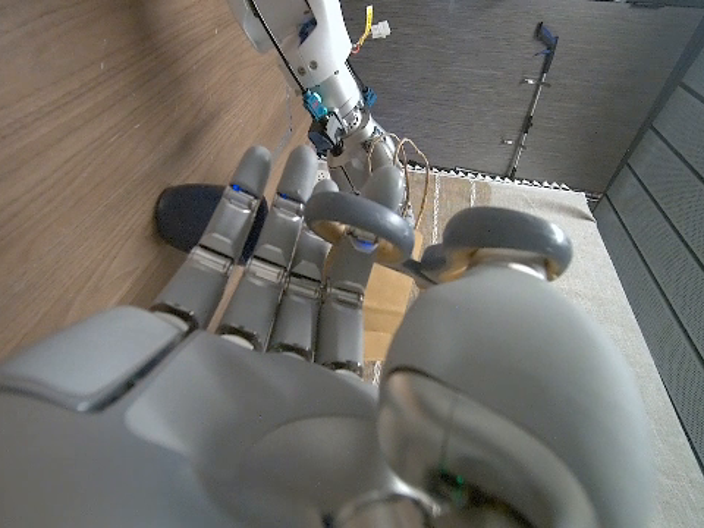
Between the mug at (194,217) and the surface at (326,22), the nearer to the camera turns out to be the surface at (326,22).
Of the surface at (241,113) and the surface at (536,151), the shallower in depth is the surface at (241,113).
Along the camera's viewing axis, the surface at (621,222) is 1.94 m out.
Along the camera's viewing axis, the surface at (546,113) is 1.92 m out.
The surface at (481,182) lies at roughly 1.08 m from the camera.
